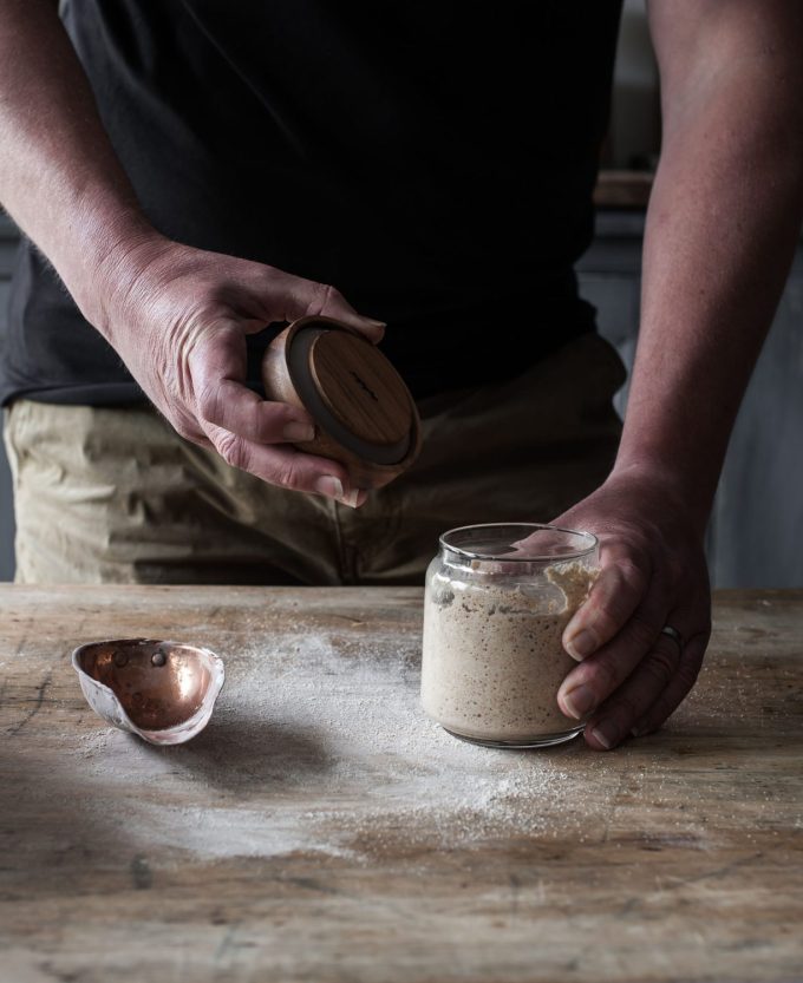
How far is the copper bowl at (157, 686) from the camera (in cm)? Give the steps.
Edges: (74, 671), (224, 671)
Physical span ≈ 10.2 cm
Apparent span = 224 − 74 = 150 px
Focal length ≈ 1200 px
Distance from the camera = focal length × physical span / apparent span = 1200 × 10.2 / 150 = 81.6 cm
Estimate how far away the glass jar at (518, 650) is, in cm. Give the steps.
Edges: (508, 523), (508, 748)
Physical span ≈ 14.0 cm
Apparent span = 748 − 523 = 225 px
Distance from the camera = focal length × physical span / apparent span = 1200 × 14.0 / 225 = 74.7 cm
